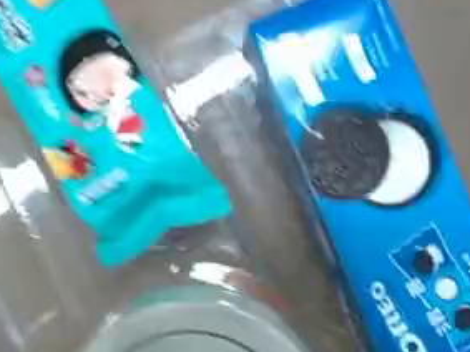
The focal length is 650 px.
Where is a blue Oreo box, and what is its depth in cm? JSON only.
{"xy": [344, 97], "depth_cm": 27.0}
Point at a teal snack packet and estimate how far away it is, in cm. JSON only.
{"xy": [30, 9], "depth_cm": 23.1}
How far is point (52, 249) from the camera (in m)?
0.35
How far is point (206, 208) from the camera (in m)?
0.24
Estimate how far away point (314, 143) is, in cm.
27.1
